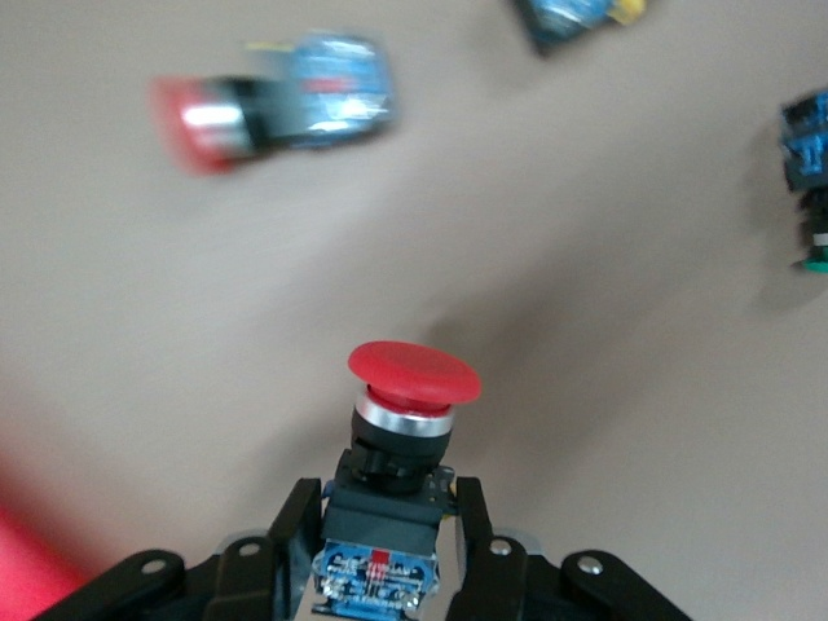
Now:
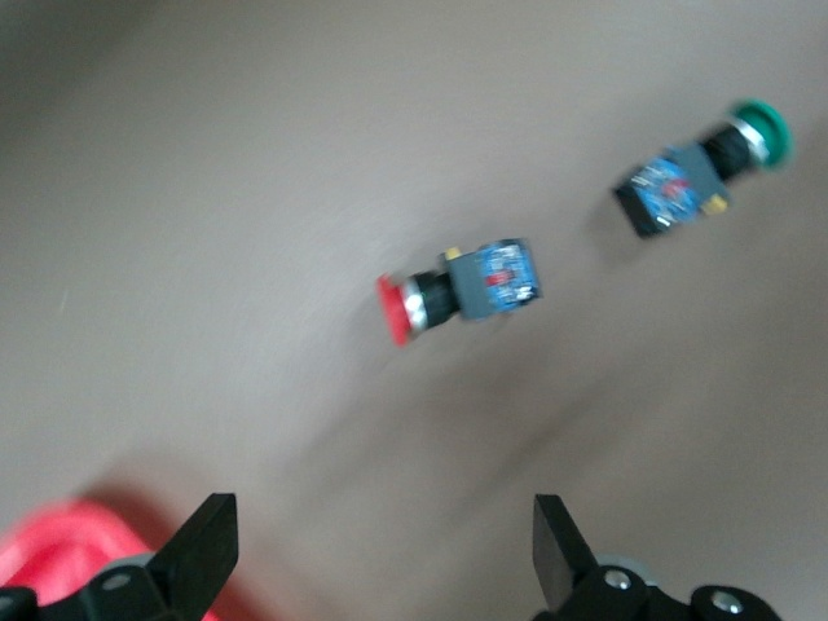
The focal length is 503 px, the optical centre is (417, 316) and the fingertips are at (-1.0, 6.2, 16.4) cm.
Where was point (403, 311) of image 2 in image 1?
[183, 126]
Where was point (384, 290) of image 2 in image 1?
[160, 91]
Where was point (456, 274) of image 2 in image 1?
[267, 76]
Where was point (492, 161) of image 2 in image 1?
out of view
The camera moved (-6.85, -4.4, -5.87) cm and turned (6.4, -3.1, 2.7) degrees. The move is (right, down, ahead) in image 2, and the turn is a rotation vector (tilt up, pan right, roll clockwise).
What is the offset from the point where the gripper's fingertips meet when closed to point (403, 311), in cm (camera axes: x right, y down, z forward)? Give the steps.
Same point in image 1: (183, 126)
Lens distortion: small
Without the rotation = (183, 126) rotated by (-6.4, 3.1, -2.7) degrees = (216, 201)
Disparity in x = 216 − 403 = -187 px
Pixels from centre = 216 − 417 = -201 px
Depth = (focal length × move right − pixels from centre × move ahead) ÷ disparity = (503 × (-6.85) − (-201) × (-5.87)) ÷ (-187) = (-3445.55 − 1179.87) ÷ (-187) = -4625.42 ÷ (-187) = 24.7 cm
Right of the camera = (x − centre x) × depth ÷ focal length = (403 − 417) × 24.7 ÷ 503 = -0.7 cm
Down from the camera = (y − centre y) × depth ÷ focal length = (311 − 316) × 24.7 ÷ 503 = -0.2 cm
From the fingertips = (right, down, depth) − fingertips = (-0.7, -0.2, 24.7) − (-1.0, 6.2, 16.4) = (0.3, -6.4, 8.3) cm
Between the fingers? no
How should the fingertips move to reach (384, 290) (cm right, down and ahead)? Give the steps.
Same point in image 1: (160, 91)
Lens distortion: small
Without the rotation = (160, 91) rotated by (-6.4, 3.1, -2.7) degrees = (195, 171)
Disparity in x = 195 − 384 = -189 px
Pixels from centre = 195 − 417 = -222 px
Depth = (focal length × move right − pixels from centre × move ahead) ÷ disparity = (503 × (-6.85) − (-222) × (-5.87)) ÷ (-189) = (-3445.55 − 1303.14) ÷ (-189) = -4748.69 ÷ (-189) = 25.1 cm
Right of the camera = (x − centre x) × depth ÷ focal length = (384 − 417) × 25.1 ÷ 503 = -1.6 cm
Down from the camera = (y − centre y) × depth ÷ focal length = (290 − 316) × 25.1 ÷ 503 = -1.3 cm
From the fingertips = (right, down, depth) − fingertips = (-1.6, -1.3, 25.1) − (-1.0, 6.2, 16.4) = (-0.6, -7.5, 8.7) cm
Between the fingers? no
